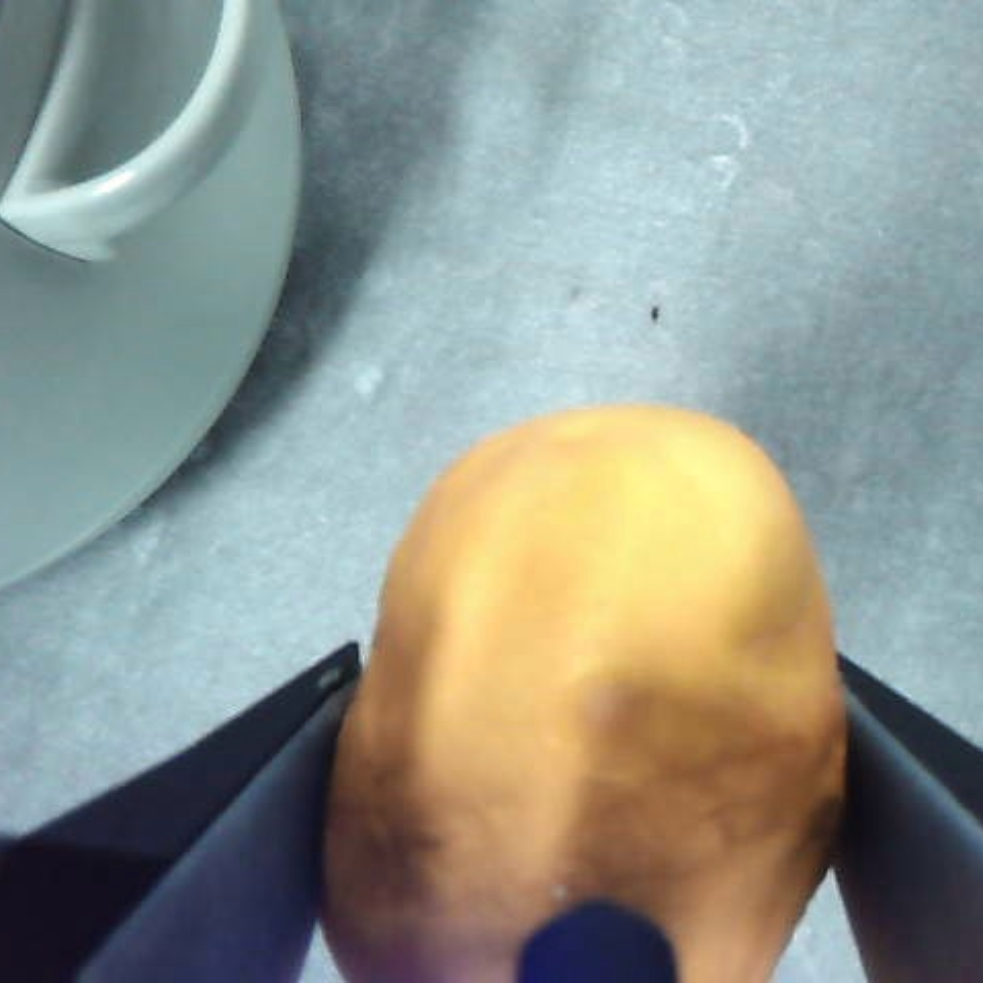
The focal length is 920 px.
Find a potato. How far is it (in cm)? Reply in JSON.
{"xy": [586, 674], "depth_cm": 8.4}
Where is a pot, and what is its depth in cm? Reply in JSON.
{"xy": [119, 154], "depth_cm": 17.1}
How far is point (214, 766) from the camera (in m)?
0.092
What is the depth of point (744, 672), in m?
0.091
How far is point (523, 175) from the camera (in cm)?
27.7
